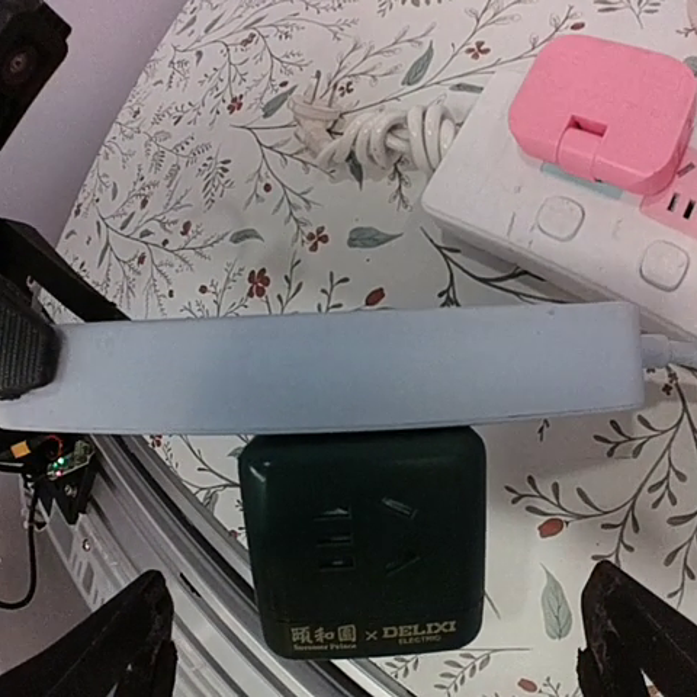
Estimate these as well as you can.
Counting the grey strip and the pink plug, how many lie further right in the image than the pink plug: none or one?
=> none
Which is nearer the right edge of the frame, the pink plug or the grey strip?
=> the pink plug
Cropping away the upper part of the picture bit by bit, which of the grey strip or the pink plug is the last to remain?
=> the grey strip
